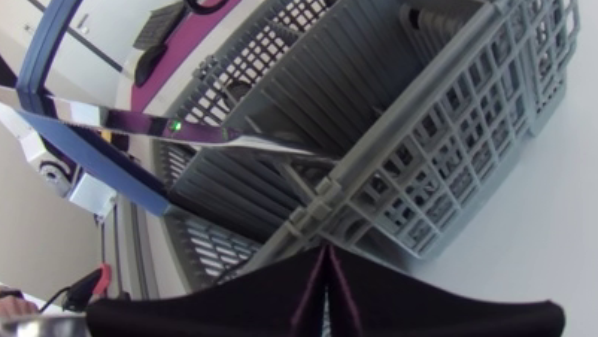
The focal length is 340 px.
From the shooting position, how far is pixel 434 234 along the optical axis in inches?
6.42

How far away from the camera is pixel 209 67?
0.709 ft

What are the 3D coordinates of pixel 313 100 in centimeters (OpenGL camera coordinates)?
(0.8, 3.8, -18.6)

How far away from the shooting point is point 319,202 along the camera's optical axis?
10.3 centimetres

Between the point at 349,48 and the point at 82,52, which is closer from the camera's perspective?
the point at 349,48

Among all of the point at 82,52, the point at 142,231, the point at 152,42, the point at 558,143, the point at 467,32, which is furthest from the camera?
the point at 82,52

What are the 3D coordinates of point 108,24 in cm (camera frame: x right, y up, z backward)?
(-154.3, 112.0, -221.3)

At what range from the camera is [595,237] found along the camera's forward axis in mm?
126

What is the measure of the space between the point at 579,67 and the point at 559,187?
0.307 ft

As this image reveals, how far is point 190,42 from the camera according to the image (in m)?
0.662

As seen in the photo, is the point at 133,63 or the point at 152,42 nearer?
the point at 152,42

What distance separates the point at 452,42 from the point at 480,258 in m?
0.127

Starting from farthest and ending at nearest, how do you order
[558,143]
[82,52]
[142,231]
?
[82,52], [142,231], [558,143]

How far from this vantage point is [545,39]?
0.126 metres

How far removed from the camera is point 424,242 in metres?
0.162

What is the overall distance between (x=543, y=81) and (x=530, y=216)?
0.076 meters

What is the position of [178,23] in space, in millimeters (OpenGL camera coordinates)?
(-338, 394, -829)

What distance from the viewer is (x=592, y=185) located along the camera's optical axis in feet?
0.450

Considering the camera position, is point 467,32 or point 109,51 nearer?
point 467,32

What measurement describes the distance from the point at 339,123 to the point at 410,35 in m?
0.066

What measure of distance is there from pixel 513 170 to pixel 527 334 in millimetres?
170

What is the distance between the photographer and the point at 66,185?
0.395 m

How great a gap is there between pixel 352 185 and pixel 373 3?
4.45 inches
